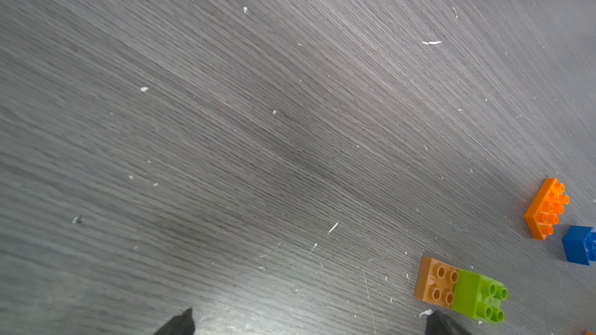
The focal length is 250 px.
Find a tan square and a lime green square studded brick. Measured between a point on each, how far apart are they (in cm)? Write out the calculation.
Tan square: pixel (433, 291), depth ≈ 19.4 cm
Lime green square studded brick: pixel (480, 294), depth ≈ 19.4 cm
Difference in the image plane ≈ 3.7 cm
Depth difference = 19.4 − 19.4 = 0.0 cm
Straight-line distance = √(difference in the image plane² + depth difference²) = √(3.7² + 0.0²) = 3.7 cm
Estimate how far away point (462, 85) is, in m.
0.235
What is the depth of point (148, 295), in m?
0.126
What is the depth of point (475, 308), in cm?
19.1
